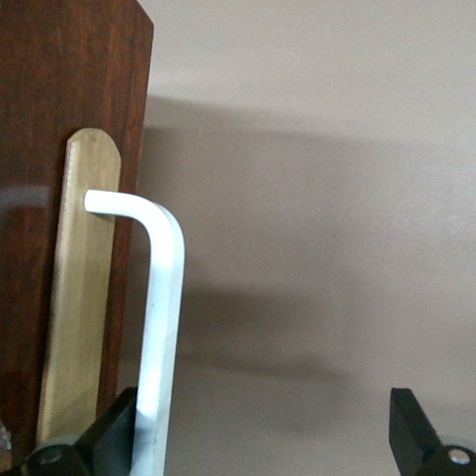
Input: Relative to the TCP, is the white bar handle seen at (161, 346) off to the right? Yes or no?
Output: no
Input: What distance separates the white bar handle seen at (161, 346) from the camera?
Output: 13.0 cm
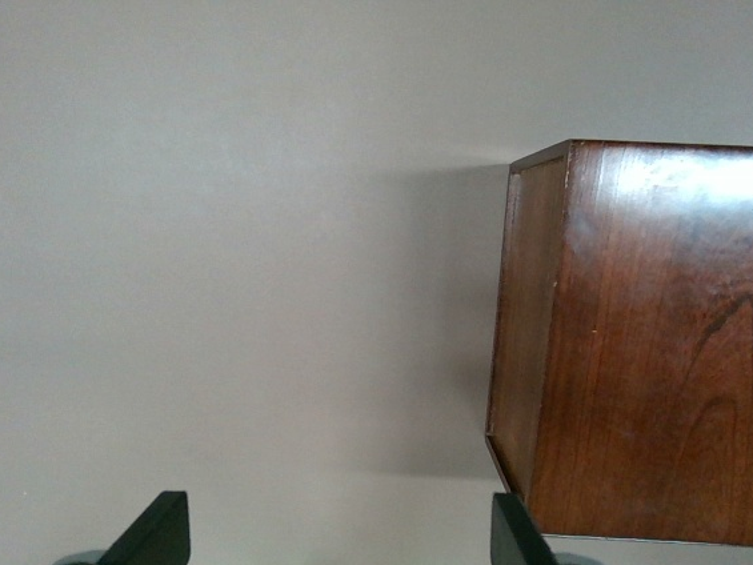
Input: Relative to the TCP, is the box seen at (660, 333) off to the right? Yes or no?
Output: yes
Input: What distance separates the box seen at (660, 333) from the camera?
Output: 42.6 cm
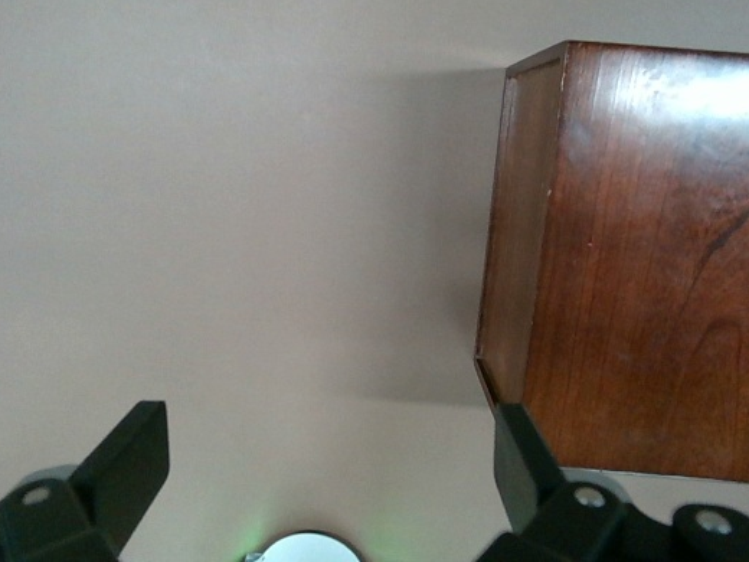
Input: Relative to the TCP, is the box seen at (679, 287) off to the right? Yes or no?
Output: yes
Input: What distance separates the box seen at (679, 287) from the camera?
Output: 43.6 cm
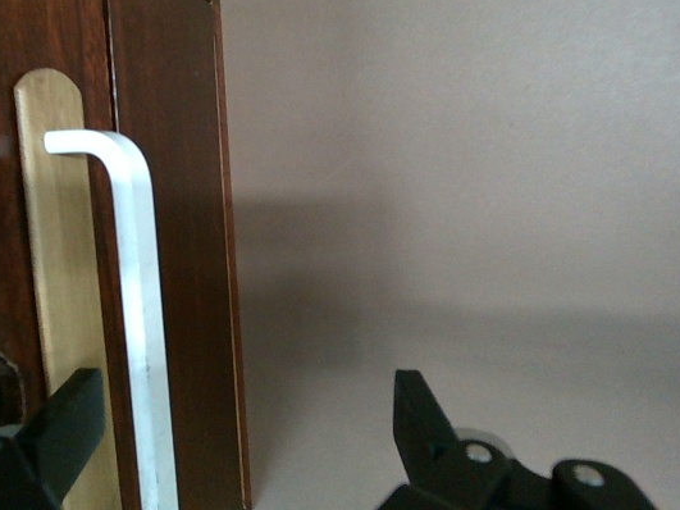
Input: Relative to the TCP, is the white bar seen at (141, 305) off to the right? Yes or no?
Output: no
Input: What distance separates the white bar seen at (141, 305) from the camera?
Output: 16.0 cm
